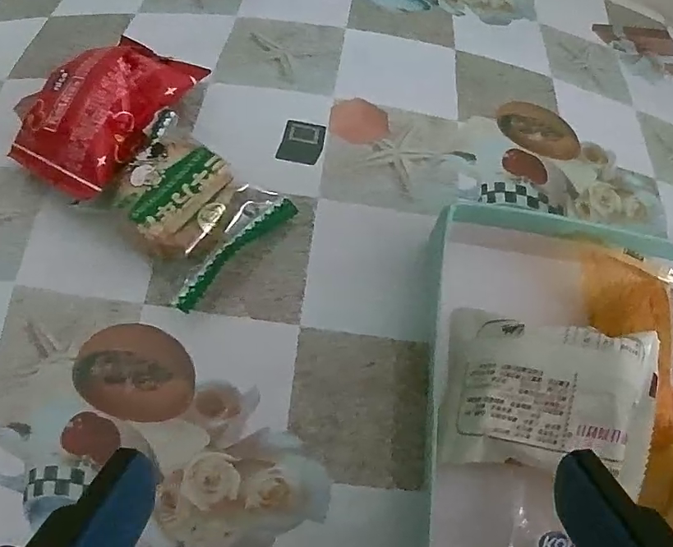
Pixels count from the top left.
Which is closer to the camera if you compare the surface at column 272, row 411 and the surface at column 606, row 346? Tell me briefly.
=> The surface at column 606, row 346 is closer.
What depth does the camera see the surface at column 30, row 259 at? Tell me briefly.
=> The surface at column 30, row 259 sits about 0.199 meters away.
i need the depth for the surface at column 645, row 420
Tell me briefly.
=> 0.147 meters.
